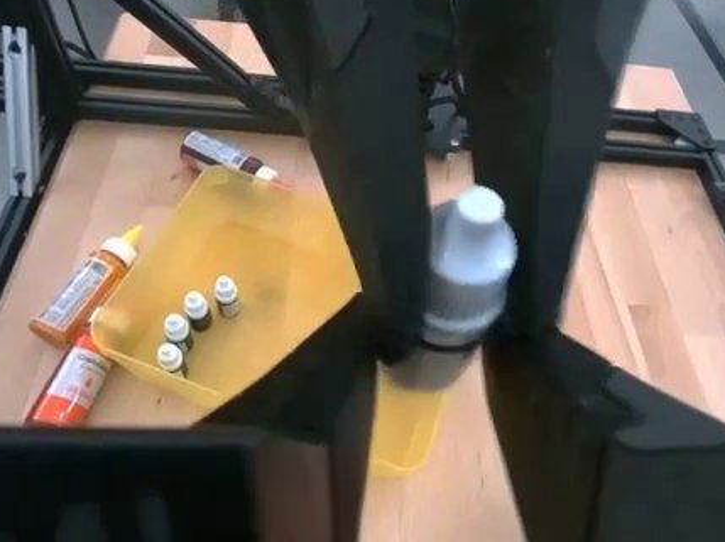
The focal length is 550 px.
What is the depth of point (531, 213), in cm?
8.3
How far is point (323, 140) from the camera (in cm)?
8.2
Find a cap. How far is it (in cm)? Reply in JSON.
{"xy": [196, 306], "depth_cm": 43.7}
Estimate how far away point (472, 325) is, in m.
0.083
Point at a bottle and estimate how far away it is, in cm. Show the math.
Location: (58, 325)
Edge pixels: (44, 339), (141, 231)
Apparent span = sqrt((141 - 44)^2 + (339 - 231)^2) = 145 px
Physical span: about 11.6 cm
Distance = focal length * physical span / apparent span = 550 * 11.6 / 145 = 44.0 cm
